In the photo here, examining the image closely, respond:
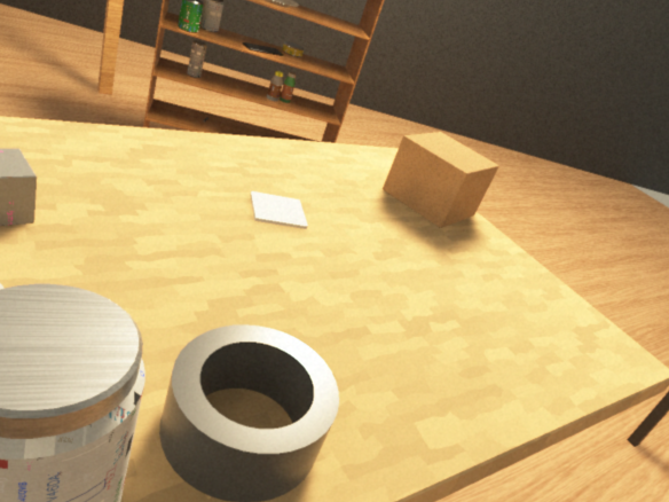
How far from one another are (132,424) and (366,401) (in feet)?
0.78

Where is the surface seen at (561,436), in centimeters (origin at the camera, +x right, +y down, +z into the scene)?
(21.4, 17.4, 51.5)

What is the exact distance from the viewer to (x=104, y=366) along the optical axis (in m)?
0.23

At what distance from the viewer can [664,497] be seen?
5.264ft

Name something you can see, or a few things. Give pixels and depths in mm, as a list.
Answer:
- tile (277, 210): 661 mm
- jar (26, 437): 207 mm
- box (439, 178): 760 mm

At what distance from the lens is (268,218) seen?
639mm

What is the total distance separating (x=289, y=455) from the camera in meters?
0.33

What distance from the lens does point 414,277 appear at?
0.64m

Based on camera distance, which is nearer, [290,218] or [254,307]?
[254,307]

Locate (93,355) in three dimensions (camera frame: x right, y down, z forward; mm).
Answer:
(-98, 43, 231)

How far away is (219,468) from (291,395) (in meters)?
0.09

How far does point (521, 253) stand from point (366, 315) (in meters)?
0.35

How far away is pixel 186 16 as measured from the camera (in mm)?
2040

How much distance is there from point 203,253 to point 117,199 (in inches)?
4.48

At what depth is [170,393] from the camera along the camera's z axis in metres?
0.35

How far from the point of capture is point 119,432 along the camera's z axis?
9.31 inches
